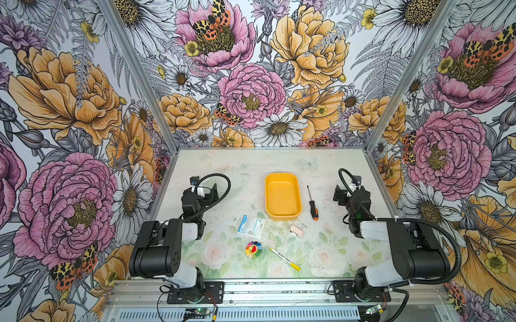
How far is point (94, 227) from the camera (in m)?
0.683
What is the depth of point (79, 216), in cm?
62.5
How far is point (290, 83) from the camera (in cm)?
97.2
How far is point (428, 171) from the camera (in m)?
0.838
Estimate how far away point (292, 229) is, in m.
0.877
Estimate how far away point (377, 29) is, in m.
0.802
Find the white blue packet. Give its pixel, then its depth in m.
(251, 226), 0.914 m
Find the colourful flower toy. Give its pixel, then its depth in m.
(253, 249), 0.843 m
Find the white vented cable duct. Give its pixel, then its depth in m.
(350, 314), 0.717 m
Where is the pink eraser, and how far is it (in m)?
(297, 232), 0.878 m
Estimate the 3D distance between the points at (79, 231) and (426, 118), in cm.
132.1
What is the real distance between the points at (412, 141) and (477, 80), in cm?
32.6
